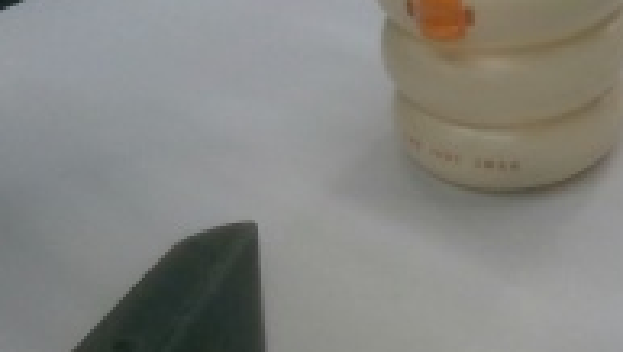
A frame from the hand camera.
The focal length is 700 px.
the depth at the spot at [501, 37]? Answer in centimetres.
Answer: 23.6 centimetres or so.
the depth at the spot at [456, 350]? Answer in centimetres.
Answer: 22.8 centimetres or so.
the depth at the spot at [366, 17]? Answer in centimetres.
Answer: 43.9 centimetres or so.
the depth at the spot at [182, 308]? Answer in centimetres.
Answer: 8.1 centimetres or so.
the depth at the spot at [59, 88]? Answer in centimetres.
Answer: 43.6 centimetres or so.
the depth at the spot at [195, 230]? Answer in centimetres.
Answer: 30.8 centimetres or so.
